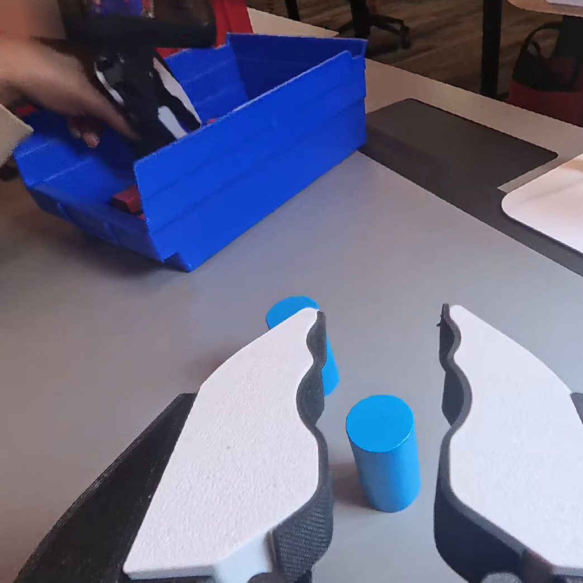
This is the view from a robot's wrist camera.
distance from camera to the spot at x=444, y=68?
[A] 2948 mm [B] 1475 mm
[A]
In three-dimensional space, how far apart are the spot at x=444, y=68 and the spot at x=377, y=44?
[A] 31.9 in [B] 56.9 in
[A]
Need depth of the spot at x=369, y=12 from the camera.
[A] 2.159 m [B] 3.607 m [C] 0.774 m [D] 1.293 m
[B]
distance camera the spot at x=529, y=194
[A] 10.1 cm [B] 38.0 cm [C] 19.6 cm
[B]
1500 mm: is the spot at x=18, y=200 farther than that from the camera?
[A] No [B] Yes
[A]
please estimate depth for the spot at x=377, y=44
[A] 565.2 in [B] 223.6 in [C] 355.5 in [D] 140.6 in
[D]
